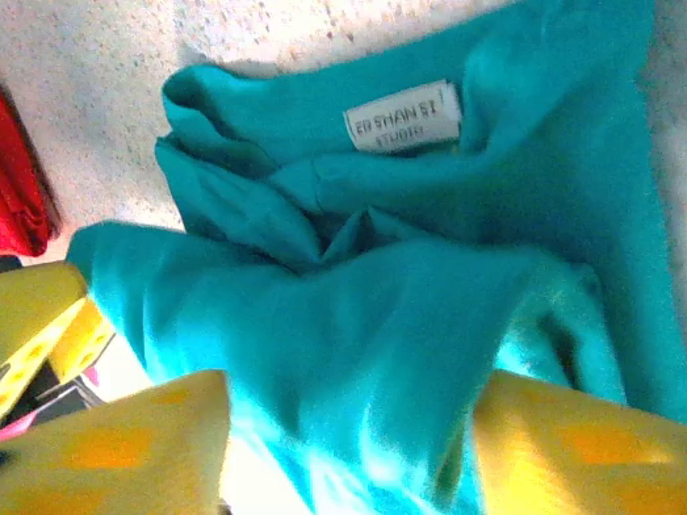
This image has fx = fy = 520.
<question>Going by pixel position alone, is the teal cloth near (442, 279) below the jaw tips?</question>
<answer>Nope.</answer>
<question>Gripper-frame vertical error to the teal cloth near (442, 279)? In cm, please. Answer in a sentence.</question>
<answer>Looking through the wrist camera, the vertical separation between the gripper's forward line and the teal cloth is 1.0 cm up.</answer>
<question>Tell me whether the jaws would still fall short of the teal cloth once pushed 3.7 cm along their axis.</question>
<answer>nope</answer>
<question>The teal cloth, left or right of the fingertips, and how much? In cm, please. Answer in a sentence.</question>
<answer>The arm's lateral step to align the jaws with the teal cloth is 1.9 cm right.</answer>
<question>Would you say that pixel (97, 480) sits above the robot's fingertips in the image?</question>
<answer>Nope.</answer>
